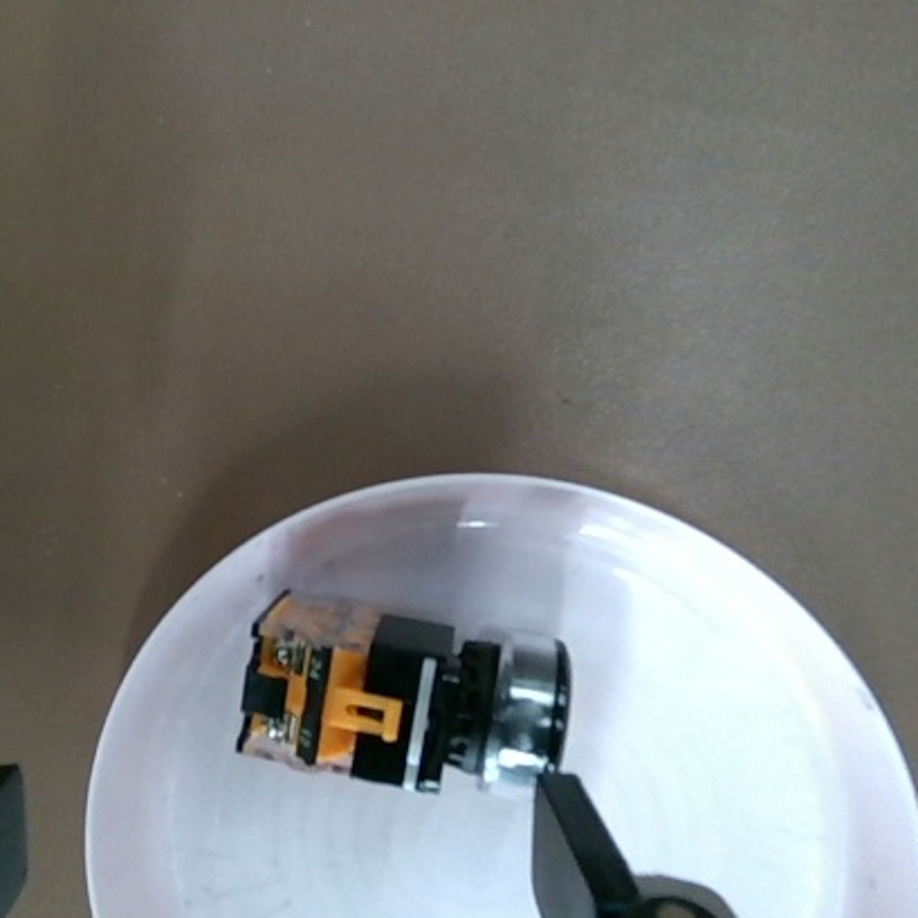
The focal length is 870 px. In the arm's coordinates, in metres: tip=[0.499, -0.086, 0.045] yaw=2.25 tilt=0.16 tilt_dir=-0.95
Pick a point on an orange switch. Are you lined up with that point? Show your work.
Orange switch: at (398, 708)
Where the gripper would land: (302, 759)
Error right in the image ≈ 0.020 m
Error up in the image ≈ 0.012 m
Image right, in the arm's axes = (cos(yaw), sin(yaw)) = (cos(2.25), sin(2.25)) = (-0.628, 0.778)
Image up, in the arm's axes = (-sin(yaw), cos(yaw)) = (-0.778, -0.628)
Move = error right · image right + error up · image up = 0.020 · (-0.628, 0.778) + 0.012 · (-0.778, -0.628) = (-0.022, 0.008) m
Goal = tip + move = (0.499, -0.086) + (-0.022, 0.008) = (0.477, -0.078) m
Distance to move = √((-0.022)² + 0.008²) = 0.023 m
Lined up (within 0.02 m)? 0.023 ≥ 0.02, so no
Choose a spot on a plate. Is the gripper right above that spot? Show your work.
Plate: at (744, 878)
Where the gripper would land: (302, 759)
Error right in the image ≈ 0.096 m
Error up in the image ≈ -0.037 m
Image right, in the arm's axes = (cos(yaw), sin(yaw)) = (cos(2.25), sin(2.25)) = (-0.628, 0.778)
Image up, in the arm's axes = (-sin(yaw), cos(yaw)) = (-0.778, -0.628)
Move = error right · image right + error up · image up = 0.096 · (-0.628, 0.778) + (-0.037) · (-0.778, -0.628) = (-0.032, 0.098) m
Goal = tip + move = (0.499, -0.086) + (-0.032, 0.098) = (0.467, 0.012) m
Distance to move = √((-0.032)² + 0.098²) = 0.103 m
Lined up (within 0.02 m)? 0.103 ≥ 0.02, so no
